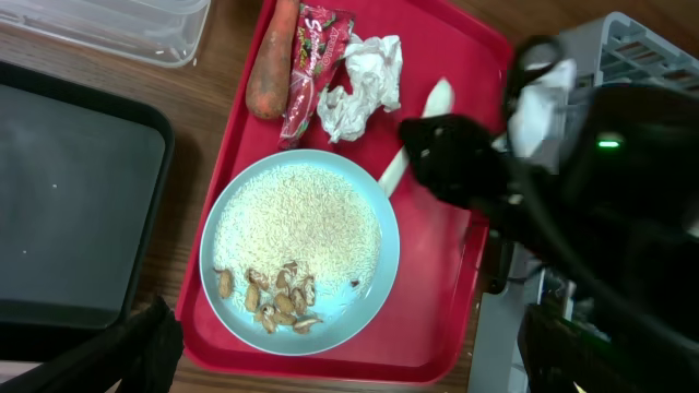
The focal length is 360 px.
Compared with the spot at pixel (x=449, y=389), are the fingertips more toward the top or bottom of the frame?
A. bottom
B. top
B
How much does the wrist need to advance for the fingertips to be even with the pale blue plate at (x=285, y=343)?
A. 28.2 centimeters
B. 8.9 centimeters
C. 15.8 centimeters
C
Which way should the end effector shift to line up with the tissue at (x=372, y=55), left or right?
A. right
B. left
A
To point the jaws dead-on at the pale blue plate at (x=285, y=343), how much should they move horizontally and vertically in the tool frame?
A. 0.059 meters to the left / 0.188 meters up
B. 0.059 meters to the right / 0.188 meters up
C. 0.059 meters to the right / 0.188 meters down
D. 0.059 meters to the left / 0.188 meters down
D
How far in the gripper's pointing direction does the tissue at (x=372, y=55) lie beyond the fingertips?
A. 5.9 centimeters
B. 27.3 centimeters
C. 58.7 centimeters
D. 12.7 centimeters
B
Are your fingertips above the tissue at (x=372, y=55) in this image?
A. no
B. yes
A
